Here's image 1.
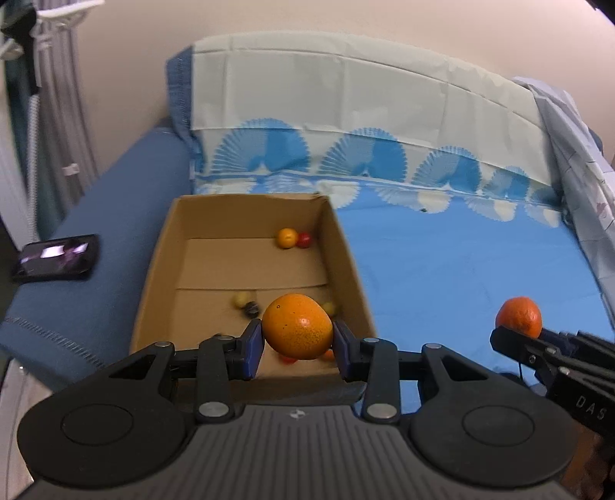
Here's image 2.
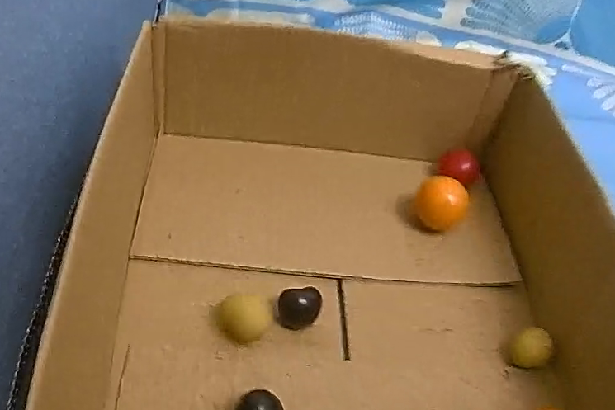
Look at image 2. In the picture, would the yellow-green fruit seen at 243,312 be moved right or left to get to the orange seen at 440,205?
right
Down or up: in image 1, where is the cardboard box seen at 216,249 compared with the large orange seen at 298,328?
up
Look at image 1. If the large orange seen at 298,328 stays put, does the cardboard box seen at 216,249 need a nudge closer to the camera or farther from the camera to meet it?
closer
